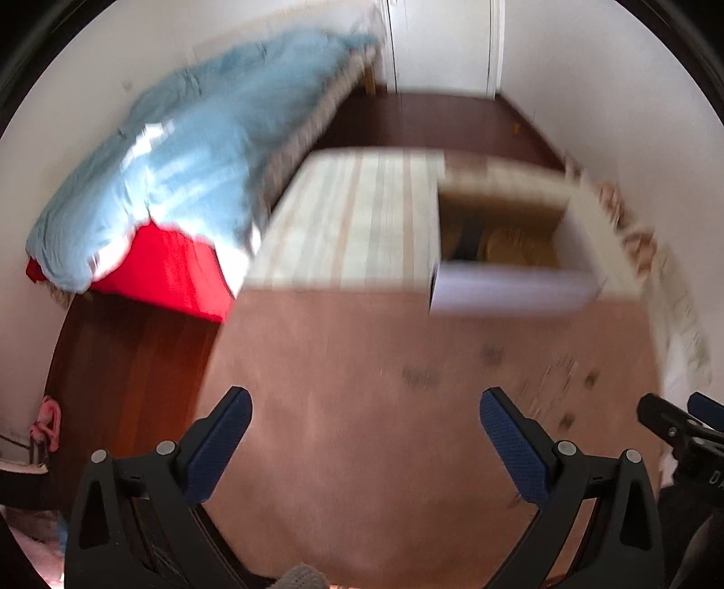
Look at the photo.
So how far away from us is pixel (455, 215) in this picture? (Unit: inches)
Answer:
12.0 inches
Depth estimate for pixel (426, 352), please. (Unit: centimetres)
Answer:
26.2 centimetres
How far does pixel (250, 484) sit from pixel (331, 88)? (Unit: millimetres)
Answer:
1060 millimetres
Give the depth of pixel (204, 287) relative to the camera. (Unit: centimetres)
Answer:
51.4 centimetres
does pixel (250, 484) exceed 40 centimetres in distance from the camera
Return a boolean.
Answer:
false
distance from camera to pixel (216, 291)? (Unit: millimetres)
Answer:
512 millimetres
